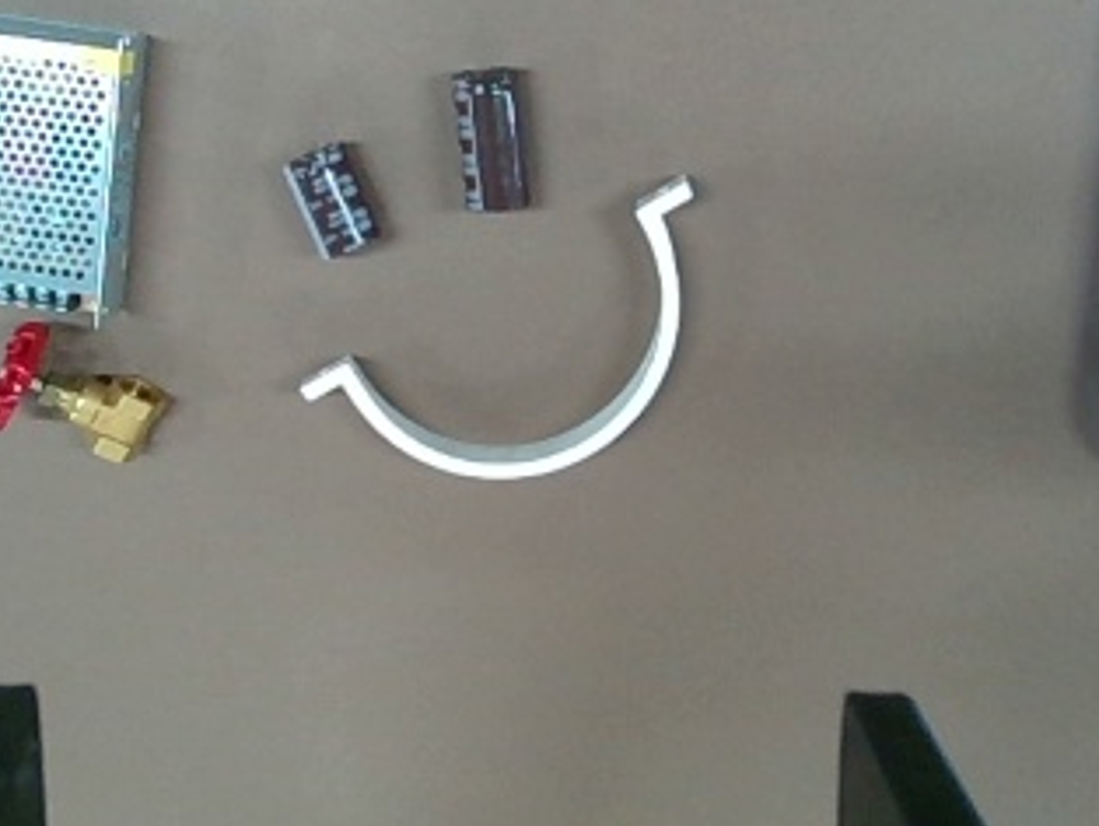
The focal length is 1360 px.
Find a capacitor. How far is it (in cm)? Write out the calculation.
Pixel: (488, 96)
Edge pixels: (485, 72), (497, 211)
Size in the image = sqrt((497 - 485)**2 + (211 - 72)**2) = 140 px
Actual size ~ 6.1 cm
Distance = focal length * actual size / size in the image = 1360 * 6.1 / 140 = 59.3 cm
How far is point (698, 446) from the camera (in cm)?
64.2
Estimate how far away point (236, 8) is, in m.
0.608
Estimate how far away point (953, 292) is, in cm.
62.4
